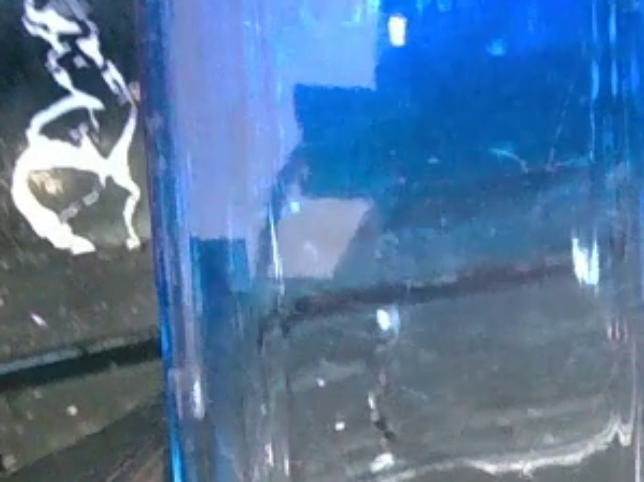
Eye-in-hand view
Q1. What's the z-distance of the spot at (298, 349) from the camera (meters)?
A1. 0.093 meters

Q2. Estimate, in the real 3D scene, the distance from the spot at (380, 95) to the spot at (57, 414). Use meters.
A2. 0.185 meters

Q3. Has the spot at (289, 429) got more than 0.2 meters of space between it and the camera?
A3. No

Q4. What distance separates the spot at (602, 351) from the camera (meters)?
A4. 0.091 meters

